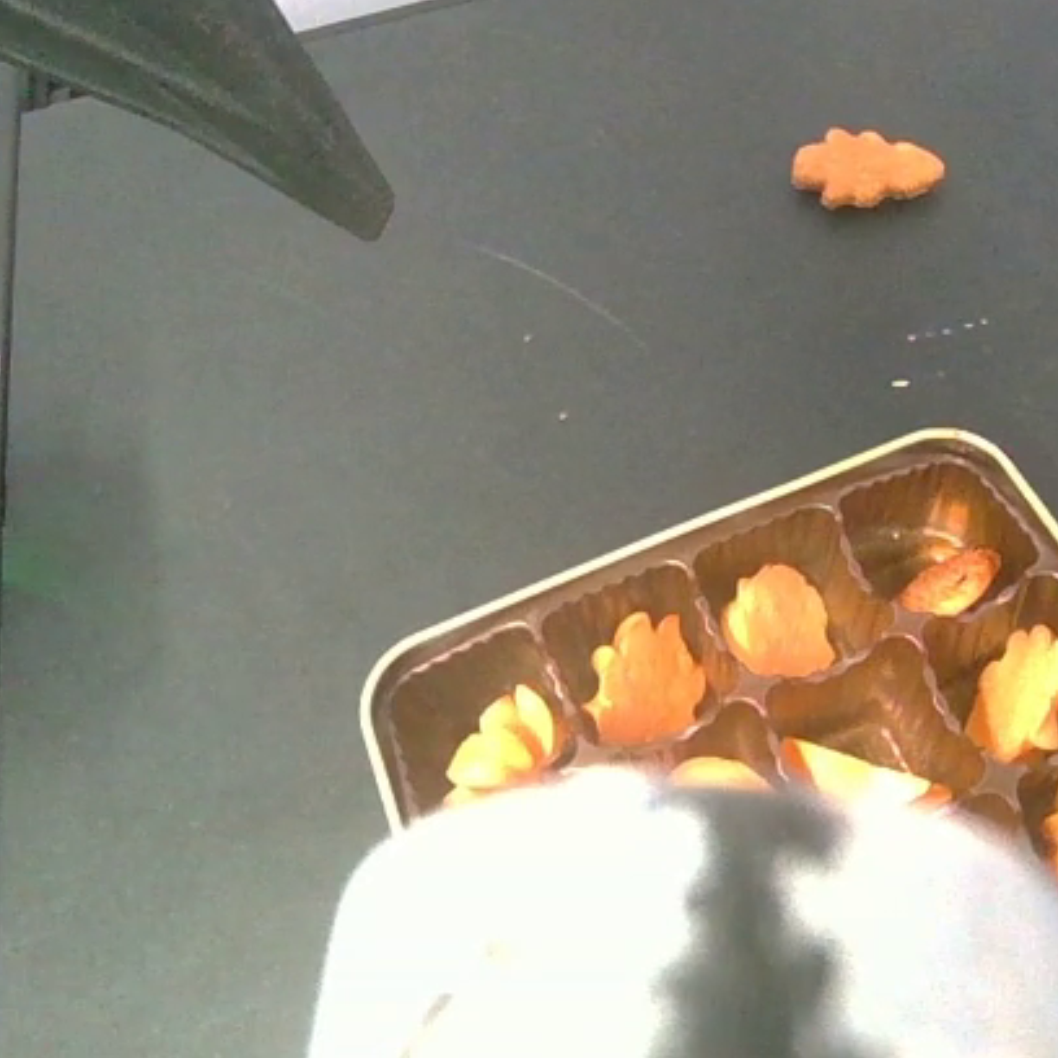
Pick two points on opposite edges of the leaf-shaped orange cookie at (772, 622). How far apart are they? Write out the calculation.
Actual size ≈ 2.9 cm
Edges: (724, 631), (826, 612)
Size in the image = √((826 - 724)² + (631 - 612)²) = 104 px
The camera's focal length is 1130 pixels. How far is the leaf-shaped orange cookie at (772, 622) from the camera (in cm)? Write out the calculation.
Depth = focal length × actual size / size in the image = 1130 × 2.9 / 104 = 31.5 cm
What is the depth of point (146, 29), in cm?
14.6
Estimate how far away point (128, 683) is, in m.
0.345
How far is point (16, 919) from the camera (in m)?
0.308
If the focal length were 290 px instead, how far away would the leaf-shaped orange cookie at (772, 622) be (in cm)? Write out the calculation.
Depth = focal length × actual size / size in the image = 290 × 2.9 / 104 = 8.1 cm
